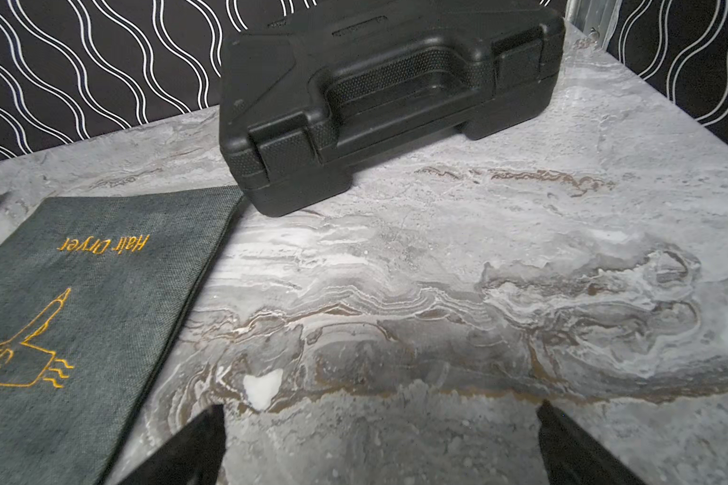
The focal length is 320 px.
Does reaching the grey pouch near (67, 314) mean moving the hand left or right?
Left

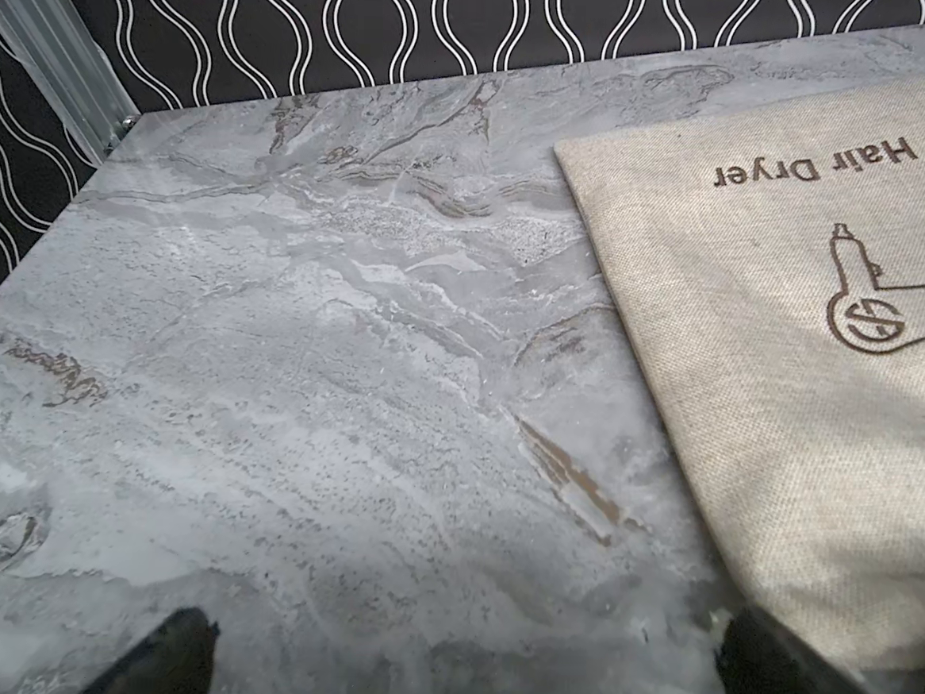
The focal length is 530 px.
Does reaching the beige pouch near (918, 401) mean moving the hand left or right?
Right

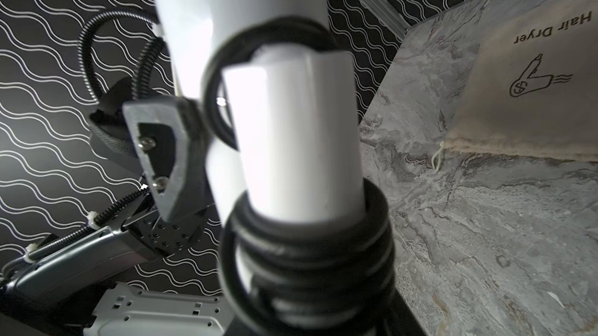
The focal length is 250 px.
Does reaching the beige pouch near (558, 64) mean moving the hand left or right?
Right

